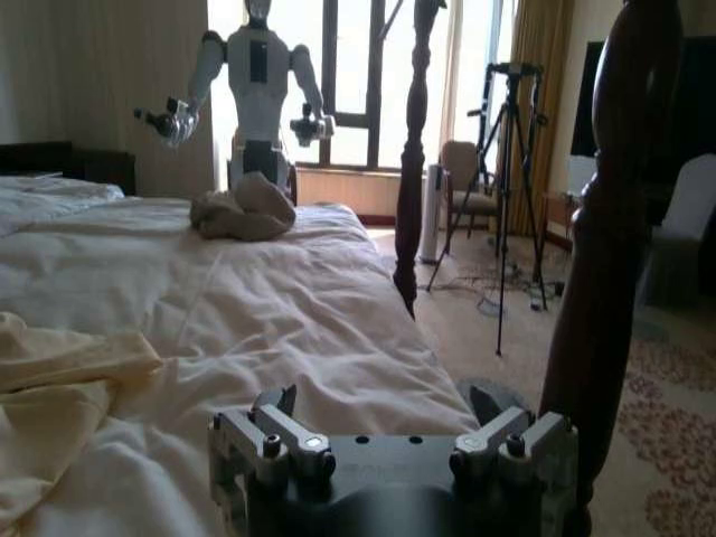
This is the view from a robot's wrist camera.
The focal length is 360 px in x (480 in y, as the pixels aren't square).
<question>The point at 209,134 is how far from the camera?</question>
<answer>3.22 m</answer>
<question>How far away from the viewer does the point at 666,459 sit?</question>
<answer>1.38 m</answer>
<question>Depth reading at the point at 214,140?</question>
<answer>3.27 m</answer>
<question>How far does the camera sit from the point at 178,450?</question>
<answer>0.39 m</answer>
<question>Depth to the point at 574,76, please.</question>
<answer>4.29 m</answer>
<question>Compared with the point at 544,337, is the point at 470,54 closer to the camera?</question>
<answer>no</answer>
<question>How much is the distance from the point at 209,134 to the point at 214,140?</question>
<answer>0.06 m</answer>
<question>How distant is the point at 178,450 from the point at 544,337?</question>
<answer>2.24 m</answer>
